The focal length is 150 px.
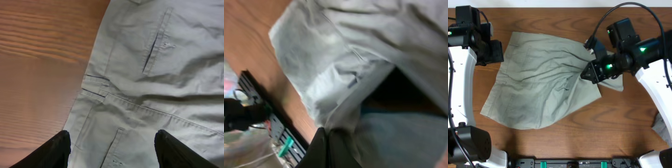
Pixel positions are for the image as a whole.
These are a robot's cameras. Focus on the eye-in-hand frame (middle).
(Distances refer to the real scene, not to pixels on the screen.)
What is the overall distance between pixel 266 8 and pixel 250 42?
14.1cm

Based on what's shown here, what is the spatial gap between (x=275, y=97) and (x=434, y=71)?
1.418 feet

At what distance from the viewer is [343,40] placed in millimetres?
343

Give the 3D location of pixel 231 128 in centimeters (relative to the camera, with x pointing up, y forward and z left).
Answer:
(-11.6, 37.4, 27.1)

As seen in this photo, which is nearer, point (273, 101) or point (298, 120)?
point (298, 120)

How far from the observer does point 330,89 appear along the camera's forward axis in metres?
0.361

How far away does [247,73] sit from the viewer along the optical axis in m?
0.555

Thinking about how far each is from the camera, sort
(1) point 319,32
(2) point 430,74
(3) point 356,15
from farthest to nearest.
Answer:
(1) point 319,32, (3) point 356,15, (2) point 430,74

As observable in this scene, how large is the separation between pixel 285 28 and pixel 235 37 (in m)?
0.320

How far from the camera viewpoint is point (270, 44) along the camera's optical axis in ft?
1.596

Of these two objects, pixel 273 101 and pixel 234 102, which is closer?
pixel 234 102

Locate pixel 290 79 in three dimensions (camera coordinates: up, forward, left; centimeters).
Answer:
(1.2, 43.8, 13.6)

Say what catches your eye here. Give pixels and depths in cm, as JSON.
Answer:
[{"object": "shorts", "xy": [332, 51], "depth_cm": 36.1}]

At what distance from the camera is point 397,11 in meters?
0.285

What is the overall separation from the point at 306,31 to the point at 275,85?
210 mm

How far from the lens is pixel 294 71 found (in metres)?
0.427

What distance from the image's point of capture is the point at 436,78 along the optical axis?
0.832 ft

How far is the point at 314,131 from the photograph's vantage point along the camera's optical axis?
0.413 meters
